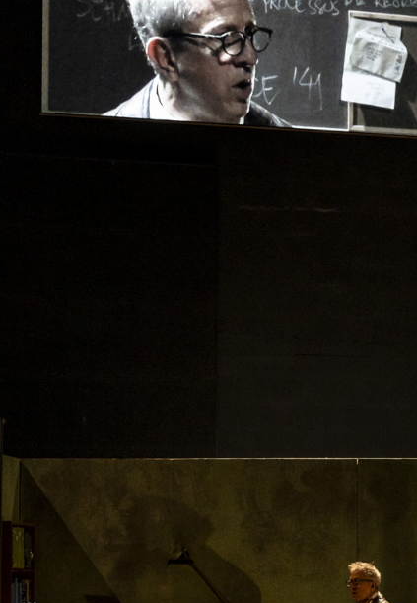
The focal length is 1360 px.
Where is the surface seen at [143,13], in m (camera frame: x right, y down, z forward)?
(-0.34, -1.52, 7.31)

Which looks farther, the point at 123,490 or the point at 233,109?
the point at 123,490

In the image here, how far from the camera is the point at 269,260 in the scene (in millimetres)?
10069

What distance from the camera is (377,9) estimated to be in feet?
23.9

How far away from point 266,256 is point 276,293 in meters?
0.29

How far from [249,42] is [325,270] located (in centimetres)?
304

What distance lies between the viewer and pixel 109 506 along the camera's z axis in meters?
9.55

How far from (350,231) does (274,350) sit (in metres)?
1.06

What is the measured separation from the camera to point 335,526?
30.9ft

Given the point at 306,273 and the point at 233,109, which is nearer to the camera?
the point at 233,109

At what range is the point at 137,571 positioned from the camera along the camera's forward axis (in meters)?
9.48

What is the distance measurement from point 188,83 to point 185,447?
338cm

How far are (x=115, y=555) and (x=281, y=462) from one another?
1.33 meters

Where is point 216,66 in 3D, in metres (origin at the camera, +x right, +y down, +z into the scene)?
(0.04, -1.25, 7.34)

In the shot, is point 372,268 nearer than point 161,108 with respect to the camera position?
No

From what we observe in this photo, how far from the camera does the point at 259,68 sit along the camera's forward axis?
7348 millimetres

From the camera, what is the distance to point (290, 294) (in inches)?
396

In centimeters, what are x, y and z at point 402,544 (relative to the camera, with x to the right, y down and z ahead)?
(135, 168, 935)

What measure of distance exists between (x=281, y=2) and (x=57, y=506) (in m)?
4.07

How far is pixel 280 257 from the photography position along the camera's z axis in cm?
1007

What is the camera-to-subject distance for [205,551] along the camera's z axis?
947 cm
